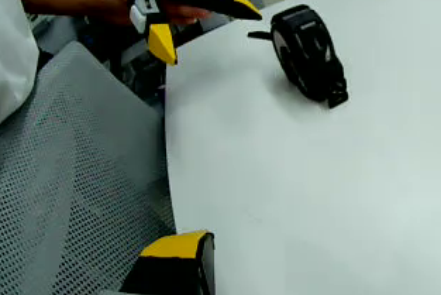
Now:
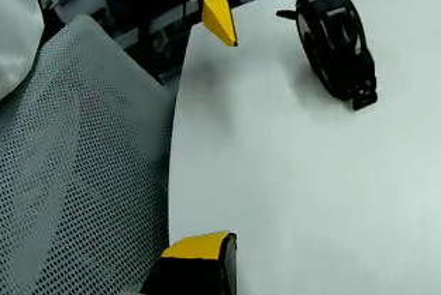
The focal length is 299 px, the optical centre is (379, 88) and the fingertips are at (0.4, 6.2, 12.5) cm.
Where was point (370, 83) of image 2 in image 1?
[341, 84]
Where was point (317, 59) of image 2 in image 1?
[294, 69]
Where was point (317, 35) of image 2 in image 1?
[293, 48]
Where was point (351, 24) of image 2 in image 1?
[321, 35]
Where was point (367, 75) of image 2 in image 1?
[337, 78]
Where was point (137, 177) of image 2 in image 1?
[136, 193]
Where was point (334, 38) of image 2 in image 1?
[308, 49]
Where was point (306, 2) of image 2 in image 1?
[281, 19]
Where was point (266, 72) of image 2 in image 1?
[246, 86]
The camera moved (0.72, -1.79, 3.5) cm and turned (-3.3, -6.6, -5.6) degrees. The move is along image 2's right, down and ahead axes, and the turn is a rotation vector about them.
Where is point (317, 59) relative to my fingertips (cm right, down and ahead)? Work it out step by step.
Same point in image 1: (294, 69)
Lens distortion: too large to triangulate
Depth ≈ 27.3 cm
Right of the camera = (x − centre x) × depth / focal length = (317 − 379) × 27.3 / 299 = -5.7 cm
Down from the camera = (y − centre y) × depth / focal length = (59 − 88) × 27.3 / 299 = -2.6 cm
From the fingertips = (right, down, depth) − fingertips = (-5.7, -2.6, 27.3) − (0.4, 6.2, 12.5) = (-6.1, -8.8, 14.8) cm
Between the fingers? no
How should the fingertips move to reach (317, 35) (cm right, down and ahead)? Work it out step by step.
Same point in image 1: (293, 48)
Lens distortion: too large to triangulate
Depth ≈ 25.6 cm
Right of the camera = (x − centre x) × depth / focal length = (317 − 379) × 25.6 / 299 = -5.3 cm
Down from the camera = (y − centre y) × depth / focal length = (35 − 88) × 25.6 / 299 = -4.5 cm
From the fingertips = (right, down, depth) − fingertips = (-5.3, -4.5, 25.6) − (0.4, 6.2, 12.5) = (-5.7, -10.7, 13.1) cm
Between the fingers? no
